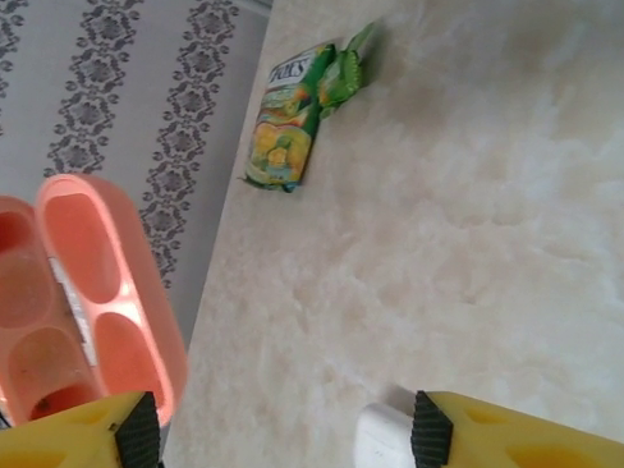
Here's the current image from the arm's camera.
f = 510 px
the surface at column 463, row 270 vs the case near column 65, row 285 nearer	the case near column 65, row 285
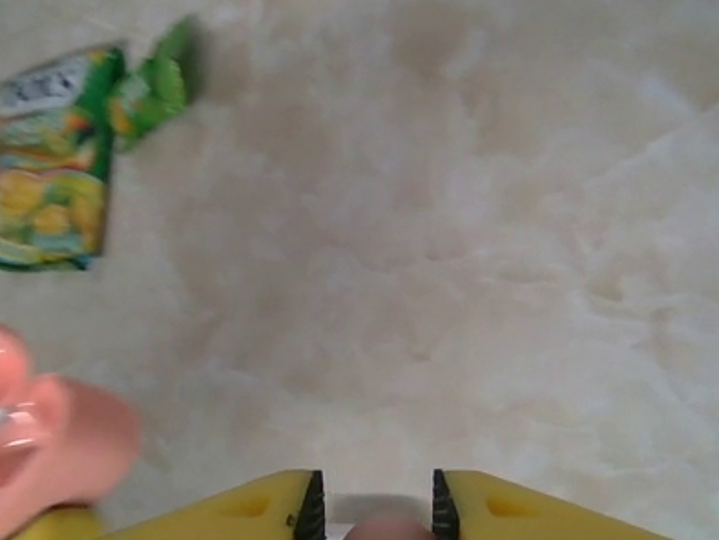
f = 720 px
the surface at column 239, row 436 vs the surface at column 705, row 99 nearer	the surface at column 705, row 99
